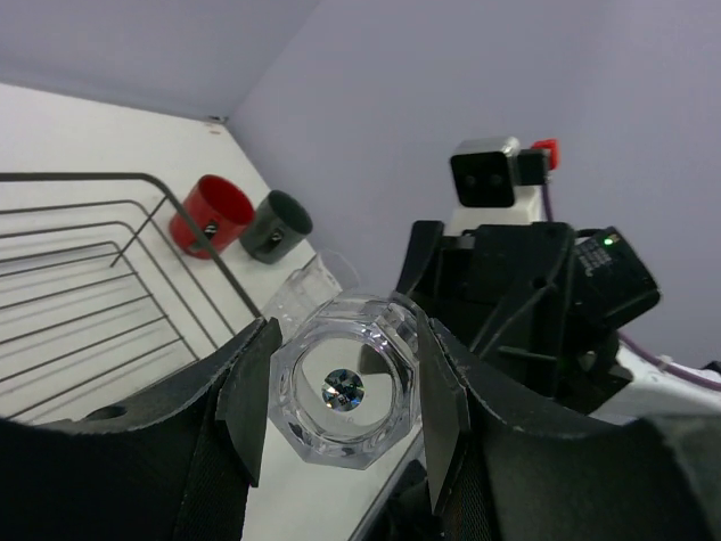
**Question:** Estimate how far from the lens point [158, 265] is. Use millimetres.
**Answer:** 555 mm

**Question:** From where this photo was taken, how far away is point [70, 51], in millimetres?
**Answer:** 612 mm

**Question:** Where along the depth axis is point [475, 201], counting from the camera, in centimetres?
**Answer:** 30.4 cm

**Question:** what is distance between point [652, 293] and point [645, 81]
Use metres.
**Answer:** 0.511 m

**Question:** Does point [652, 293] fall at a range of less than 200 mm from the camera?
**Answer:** No

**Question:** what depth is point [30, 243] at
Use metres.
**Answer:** 0.454 m

